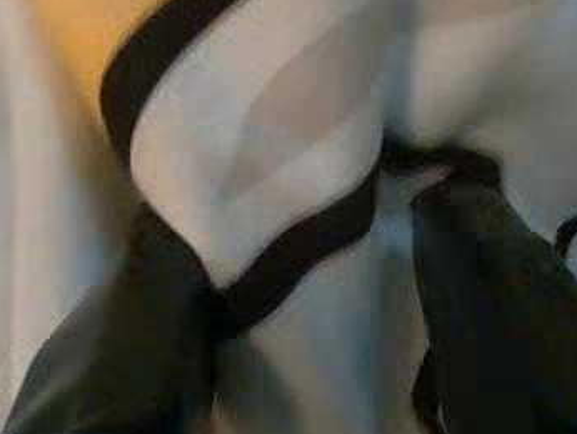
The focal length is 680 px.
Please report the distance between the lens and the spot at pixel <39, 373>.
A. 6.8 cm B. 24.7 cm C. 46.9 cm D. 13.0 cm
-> A. 6.8 cm
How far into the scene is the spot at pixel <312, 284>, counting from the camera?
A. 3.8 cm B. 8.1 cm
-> B. 8.1 cm
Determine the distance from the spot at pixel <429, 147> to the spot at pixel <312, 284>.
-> 2.7 cm.
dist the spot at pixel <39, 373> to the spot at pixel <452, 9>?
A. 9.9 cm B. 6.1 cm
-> B. 6.1 cm
